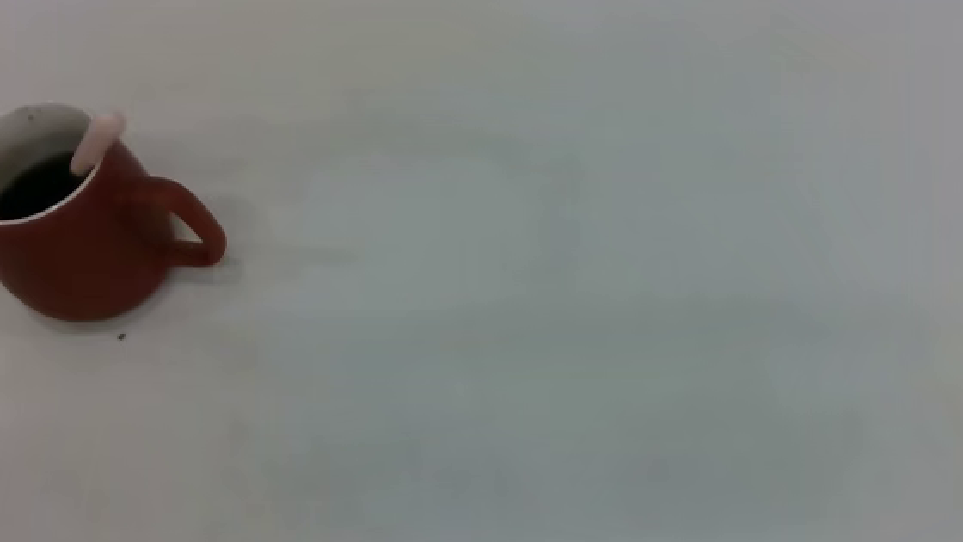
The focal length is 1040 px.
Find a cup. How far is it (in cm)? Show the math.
Pixel: (86, 246)
Edges: (113, 116), (113, 317)
Size in pixels = 317 − 116 = 201 px
Actual size ≈ 11.0 cm
Depth = focal length × actual size ÷ size in pixels = 1040 × 11.0 ÷ 201 = 56.9 cm
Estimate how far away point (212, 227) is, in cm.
55.4
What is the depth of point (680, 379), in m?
0.539
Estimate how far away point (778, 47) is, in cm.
64.7
